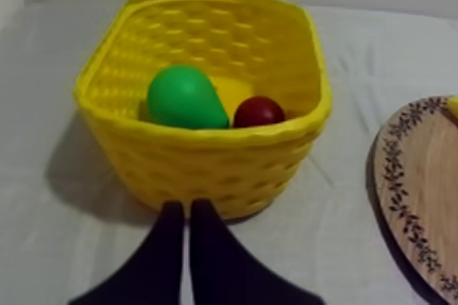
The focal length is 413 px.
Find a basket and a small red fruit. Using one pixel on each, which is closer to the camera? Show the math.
Basket: pixel (208, 155), depth: about 24.6 cm
Small red fruit: pixel (258, 113), depth: about 33.4 cm
Compare the depths: 24.6 < 33.4
Closer to the camera: basket
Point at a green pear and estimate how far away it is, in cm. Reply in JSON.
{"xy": [185, 97], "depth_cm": 33.3}
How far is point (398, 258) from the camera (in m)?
0.268
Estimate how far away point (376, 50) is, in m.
0.505
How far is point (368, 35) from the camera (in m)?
0.537
